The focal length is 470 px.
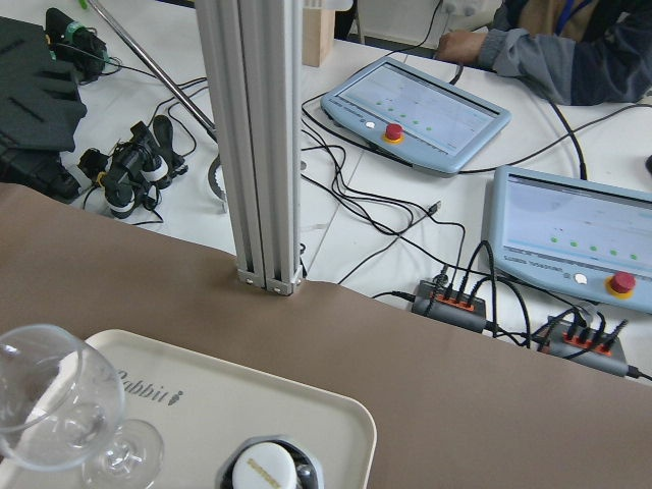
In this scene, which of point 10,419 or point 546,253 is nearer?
point 10,419

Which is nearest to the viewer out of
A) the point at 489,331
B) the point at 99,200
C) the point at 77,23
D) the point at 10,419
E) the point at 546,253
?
the point at 10,419

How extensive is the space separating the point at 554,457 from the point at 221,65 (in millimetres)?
443

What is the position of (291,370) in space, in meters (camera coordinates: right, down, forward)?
(-0.036, 0.129, 0.476)

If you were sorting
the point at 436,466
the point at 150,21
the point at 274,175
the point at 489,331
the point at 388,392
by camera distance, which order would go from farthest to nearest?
1. the point at 150,21
2. the point at 489,331
3. the point at 388,392
4. the point at 436,466
5. the point at 274,175

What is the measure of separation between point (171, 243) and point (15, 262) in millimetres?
175

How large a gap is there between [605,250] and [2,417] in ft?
2.39

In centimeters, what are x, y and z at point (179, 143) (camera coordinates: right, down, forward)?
(-26.0, -17.6, 83.1)

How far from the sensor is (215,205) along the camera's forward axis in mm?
743

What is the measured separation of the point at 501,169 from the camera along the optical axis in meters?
0.78

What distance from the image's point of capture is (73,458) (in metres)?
0.29

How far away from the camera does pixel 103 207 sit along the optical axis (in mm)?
730

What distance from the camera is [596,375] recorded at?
487 millimetres

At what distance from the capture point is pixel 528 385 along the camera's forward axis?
478 mm

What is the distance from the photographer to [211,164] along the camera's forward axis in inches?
30.54

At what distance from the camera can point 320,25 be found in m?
0.92

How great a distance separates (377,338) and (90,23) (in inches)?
39.03

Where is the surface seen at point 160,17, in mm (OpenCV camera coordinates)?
(-388, -524, 1093)

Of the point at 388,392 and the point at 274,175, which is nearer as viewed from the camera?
the point at 274,175

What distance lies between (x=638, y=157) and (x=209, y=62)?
2.752 feet

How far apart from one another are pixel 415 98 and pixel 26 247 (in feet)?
2.23

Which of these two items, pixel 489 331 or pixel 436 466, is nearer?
pixel 436 466

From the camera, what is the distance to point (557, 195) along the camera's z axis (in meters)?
0.75
